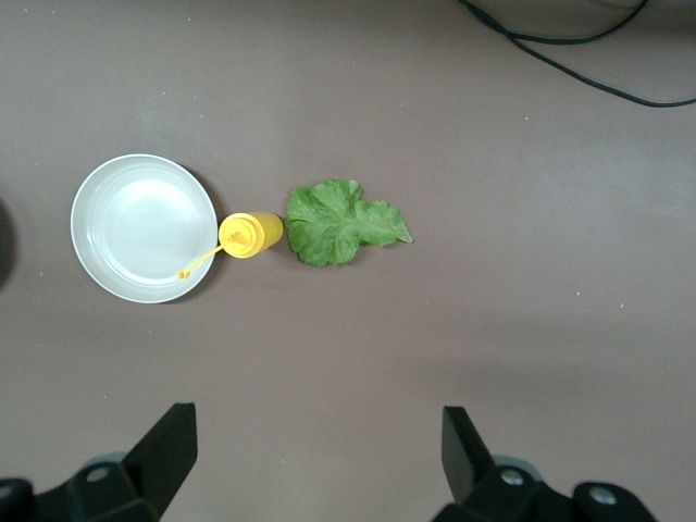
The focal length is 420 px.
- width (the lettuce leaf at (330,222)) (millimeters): 142
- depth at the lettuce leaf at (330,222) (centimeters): 57
